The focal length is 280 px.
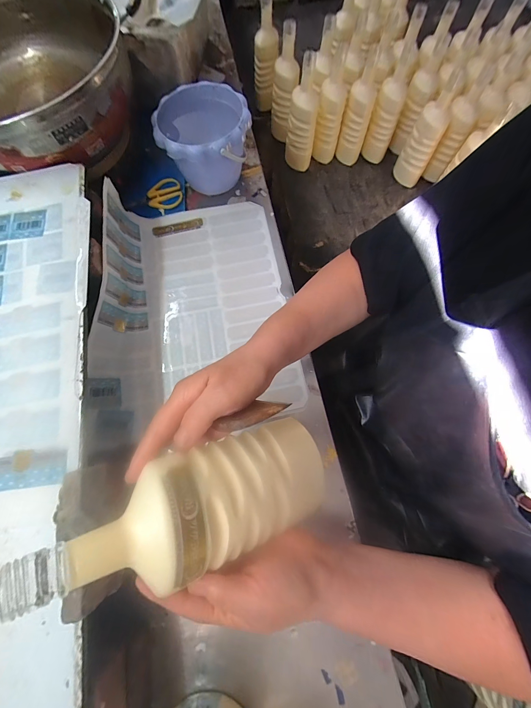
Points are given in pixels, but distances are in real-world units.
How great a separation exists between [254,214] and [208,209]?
0.288 ft

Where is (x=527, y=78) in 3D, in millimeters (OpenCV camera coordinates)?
(666, -702, 718)

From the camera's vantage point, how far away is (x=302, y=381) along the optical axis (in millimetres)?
438

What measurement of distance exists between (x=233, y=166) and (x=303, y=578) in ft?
1.899

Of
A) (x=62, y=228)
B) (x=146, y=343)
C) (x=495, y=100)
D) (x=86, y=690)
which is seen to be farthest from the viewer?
(x=495, y=100)

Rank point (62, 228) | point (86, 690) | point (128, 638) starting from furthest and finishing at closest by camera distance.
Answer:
point (62, 228), point (128, 638), point (86, 690)

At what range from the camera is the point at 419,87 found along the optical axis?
30.70 inches

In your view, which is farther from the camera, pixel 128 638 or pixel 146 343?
pixel 146 343

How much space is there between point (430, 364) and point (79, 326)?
1.264 ft

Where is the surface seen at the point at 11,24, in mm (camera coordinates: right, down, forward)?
(-398, -517, 443)

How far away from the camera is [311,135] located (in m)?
0.819

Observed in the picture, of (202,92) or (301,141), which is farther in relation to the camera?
(301,141)

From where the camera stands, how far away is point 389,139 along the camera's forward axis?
82.8 centimetres

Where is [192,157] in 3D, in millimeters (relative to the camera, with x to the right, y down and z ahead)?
(-114, -305, 440)

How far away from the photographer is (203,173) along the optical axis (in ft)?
1.643

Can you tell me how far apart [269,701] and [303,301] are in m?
0.468

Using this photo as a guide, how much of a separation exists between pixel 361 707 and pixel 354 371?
0.401 metres

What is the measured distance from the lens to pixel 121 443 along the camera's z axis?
0.393 metres

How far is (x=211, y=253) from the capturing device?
50.8 cm

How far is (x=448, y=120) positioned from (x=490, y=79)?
0.102m

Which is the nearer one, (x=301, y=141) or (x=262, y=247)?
(x=262, y=247)

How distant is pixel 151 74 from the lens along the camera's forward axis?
54.2cm

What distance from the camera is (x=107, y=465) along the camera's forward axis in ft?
1.198
